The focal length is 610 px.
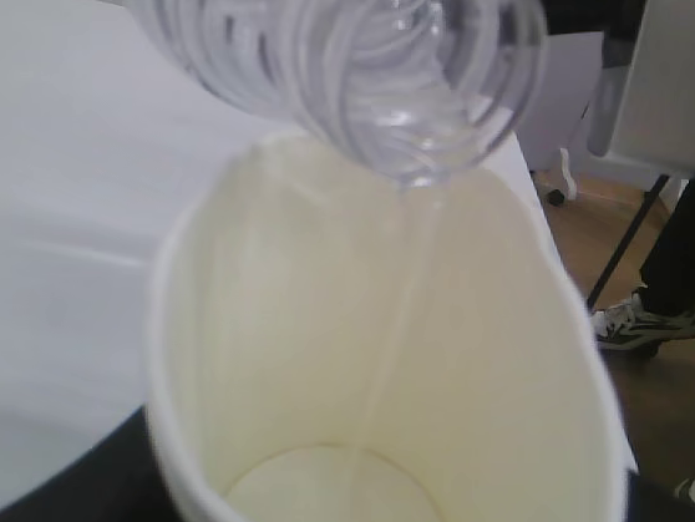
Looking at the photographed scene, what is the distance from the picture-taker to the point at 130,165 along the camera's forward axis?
32.8 cm

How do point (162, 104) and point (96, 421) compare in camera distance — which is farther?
point (162, 104)

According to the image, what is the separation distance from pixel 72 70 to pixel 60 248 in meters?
0.185

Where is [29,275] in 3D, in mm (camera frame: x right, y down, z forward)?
(-129, 6, 248)

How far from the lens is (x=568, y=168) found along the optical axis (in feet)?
6.706

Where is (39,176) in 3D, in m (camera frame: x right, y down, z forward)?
(-0.153, -0.042, 0.302)

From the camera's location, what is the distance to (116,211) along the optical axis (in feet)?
0.964

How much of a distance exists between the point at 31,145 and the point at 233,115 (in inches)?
4.95

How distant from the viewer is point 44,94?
364mm

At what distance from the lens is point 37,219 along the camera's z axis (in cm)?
27.6

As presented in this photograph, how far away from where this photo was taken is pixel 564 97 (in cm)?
183.8

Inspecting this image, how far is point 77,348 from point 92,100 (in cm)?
20.4

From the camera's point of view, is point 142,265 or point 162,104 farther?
point 162,104

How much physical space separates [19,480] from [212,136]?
0.773ft

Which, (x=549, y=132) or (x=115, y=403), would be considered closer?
(x=115, y=403)

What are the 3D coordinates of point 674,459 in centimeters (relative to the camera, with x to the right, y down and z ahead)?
(64.1, 38.8, 124.0)

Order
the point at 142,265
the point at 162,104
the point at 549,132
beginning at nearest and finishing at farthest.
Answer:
the point at 142,265 → the point at 162,104 → the point at 549,132

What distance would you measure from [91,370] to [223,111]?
0.228m

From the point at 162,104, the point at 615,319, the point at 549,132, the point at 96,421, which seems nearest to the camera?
the point at 96,421

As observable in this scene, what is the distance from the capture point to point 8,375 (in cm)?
21.0

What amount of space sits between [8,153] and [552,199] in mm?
1899

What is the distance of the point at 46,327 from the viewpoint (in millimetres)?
230

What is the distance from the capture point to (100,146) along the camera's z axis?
0.335 metres
